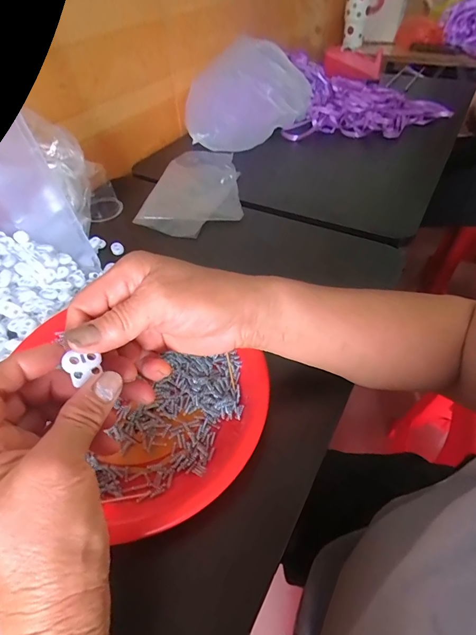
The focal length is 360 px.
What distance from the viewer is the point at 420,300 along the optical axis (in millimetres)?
323

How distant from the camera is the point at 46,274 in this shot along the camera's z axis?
1.371ft

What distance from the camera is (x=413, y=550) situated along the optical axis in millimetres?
250

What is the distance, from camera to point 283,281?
0.885 feet

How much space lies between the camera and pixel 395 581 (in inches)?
9.63

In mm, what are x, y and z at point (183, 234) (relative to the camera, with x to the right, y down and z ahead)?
(-75, -114, 497)

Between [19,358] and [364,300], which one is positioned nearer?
[19,358]

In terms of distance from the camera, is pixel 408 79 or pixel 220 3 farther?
pixel 408 79

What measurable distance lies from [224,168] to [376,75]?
0.627m

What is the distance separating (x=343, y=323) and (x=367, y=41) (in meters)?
1.423

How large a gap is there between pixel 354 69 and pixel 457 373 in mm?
926

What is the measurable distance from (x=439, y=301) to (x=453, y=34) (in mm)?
1327

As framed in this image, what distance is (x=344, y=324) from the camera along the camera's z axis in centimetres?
27.9

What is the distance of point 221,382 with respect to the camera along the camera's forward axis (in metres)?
0.324

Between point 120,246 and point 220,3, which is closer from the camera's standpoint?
point 120,246

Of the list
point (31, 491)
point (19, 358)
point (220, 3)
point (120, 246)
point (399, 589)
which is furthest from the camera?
point (220, 3)

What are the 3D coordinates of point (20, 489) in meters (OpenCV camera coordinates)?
(-0.097, 0.077, 0.161)

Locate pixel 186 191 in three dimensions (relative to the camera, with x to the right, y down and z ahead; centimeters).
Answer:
(-8.2, -19.9, 57.3)

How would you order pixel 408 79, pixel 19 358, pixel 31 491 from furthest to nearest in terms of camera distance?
pixel 408 79, pixel 19 358, pixel 31 491

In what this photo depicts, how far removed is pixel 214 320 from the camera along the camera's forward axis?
23.6 centimetres

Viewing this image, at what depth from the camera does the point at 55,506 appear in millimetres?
163

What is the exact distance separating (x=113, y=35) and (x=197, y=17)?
1.017ft
